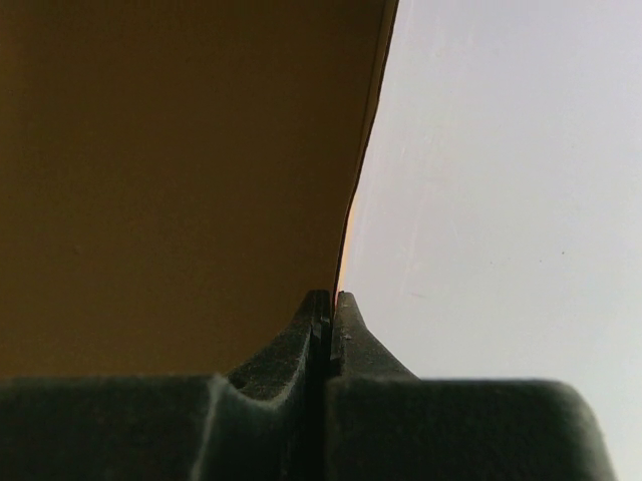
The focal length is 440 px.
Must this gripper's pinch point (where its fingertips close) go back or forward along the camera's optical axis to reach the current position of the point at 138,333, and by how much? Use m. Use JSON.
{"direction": "forward", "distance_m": 0.020}

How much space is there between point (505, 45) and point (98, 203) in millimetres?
511

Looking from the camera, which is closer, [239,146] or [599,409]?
[239,146]

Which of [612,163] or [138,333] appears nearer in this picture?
[138,333]

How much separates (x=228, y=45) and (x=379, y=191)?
15.53 inches

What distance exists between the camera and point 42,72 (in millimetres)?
166

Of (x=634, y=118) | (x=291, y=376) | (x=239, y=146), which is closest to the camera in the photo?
(x=291, y=376)

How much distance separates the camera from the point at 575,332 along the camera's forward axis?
50.7cm

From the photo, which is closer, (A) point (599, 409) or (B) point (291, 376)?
(B) point (291, 376)

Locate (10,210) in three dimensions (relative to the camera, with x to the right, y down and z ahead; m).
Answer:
(-0.117, -0.011, 0.170)

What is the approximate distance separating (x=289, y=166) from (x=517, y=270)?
439 millimetres

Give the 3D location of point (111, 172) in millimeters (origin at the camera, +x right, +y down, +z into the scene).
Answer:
(-77, -25, 165)

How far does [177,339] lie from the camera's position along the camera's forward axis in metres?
0.168

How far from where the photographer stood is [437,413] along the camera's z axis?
1.21 inches

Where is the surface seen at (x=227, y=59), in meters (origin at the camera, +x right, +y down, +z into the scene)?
(-0.033, -0.065, 0.159)

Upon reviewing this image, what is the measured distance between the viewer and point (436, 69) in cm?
52.7

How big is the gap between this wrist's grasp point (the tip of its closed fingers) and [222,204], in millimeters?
53

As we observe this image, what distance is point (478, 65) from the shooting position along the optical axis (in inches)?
20.41

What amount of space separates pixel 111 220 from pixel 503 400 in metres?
0.164

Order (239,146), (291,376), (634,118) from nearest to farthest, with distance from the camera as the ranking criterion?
(291,376)
(239,146)
(634,118)

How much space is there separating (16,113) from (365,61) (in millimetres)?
131

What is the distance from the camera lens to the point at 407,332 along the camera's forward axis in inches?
21.21

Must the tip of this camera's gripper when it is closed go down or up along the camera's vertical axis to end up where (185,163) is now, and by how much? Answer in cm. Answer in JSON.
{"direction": "up", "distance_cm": 4.8}

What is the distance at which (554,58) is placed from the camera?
500mm

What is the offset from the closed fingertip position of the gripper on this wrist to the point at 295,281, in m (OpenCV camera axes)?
(-0.013, -0.005, 0.010)

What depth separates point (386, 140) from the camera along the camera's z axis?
534 millimetres

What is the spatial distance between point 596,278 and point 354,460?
57.8 cm
